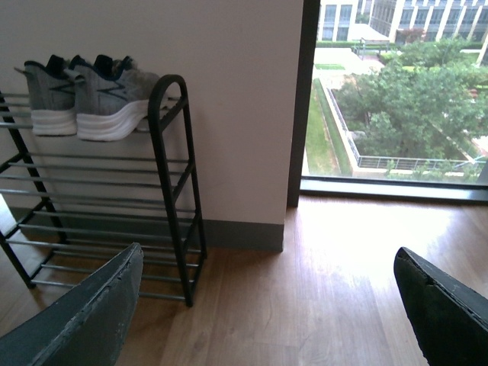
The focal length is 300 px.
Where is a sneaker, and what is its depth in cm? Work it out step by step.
Pixel: (51, 89)
Edges: (41, 64), (57, 135)
Size in the image = √((57 − 41)² + (135 − 64)²) = 73 px
Actual size ≈ 11.8 cm
Depth = focal length × actual size ÷ size in the image = 300 × 11.8 ÷ 73 = 48.5 cm
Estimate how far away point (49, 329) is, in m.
0.06
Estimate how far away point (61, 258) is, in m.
0.95
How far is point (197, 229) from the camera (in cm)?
92.1
